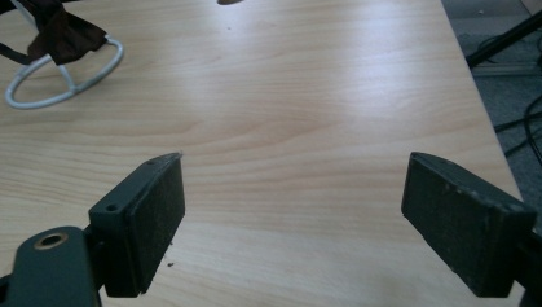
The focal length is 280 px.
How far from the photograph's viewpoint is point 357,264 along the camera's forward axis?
0.444 feet

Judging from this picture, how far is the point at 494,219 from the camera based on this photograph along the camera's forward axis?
6.3 centimetres

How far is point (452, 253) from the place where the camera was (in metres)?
0.076

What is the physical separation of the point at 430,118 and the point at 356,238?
0.328 feet

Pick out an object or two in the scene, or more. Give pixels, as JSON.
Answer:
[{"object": "base ring", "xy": [64, 79]}]

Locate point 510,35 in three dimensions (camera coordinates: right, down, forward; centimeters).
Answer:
(89.0, -43.8, 104.0)

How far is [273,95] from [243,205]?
10.2cm

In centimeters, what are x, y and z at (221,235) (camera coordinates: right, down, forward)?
(-2.8, 4.6, 15.9)

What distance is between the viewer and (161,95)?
262mm

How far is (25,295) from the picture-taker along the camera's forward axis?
4.7cm

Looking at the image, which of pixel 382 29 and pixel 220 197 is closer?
pixel 220 197

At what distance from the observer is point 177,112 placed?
0.241 meters

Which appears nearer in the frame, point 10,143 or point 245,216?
point 245,216

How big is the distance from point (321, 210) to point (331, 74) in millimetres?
127

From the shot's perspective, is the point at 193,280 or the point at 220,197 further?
the point at 220,197

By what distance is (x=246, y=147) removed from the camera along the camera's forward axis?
0.199m

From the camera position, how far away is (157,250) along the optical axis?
7.8 centimetres

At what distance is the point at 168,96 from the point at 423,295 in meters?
0.241
